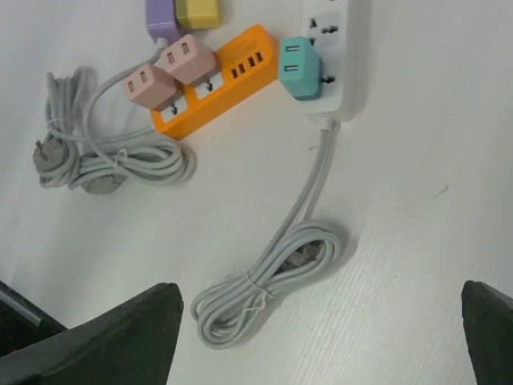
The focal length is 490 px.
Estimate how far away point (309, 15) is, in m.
0.47
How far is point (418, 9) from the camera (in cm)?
46.0
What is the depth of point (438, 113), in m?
0.44
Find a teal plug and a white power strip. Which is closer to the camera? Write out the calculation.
Teal plug: at (300, 63), depth ≈ 41.6 cm
White power strip: at (330, 0), depth ≈ 46.4 cm
Comparison: 41.6 < 46.4
Closer to the camera: teal plug
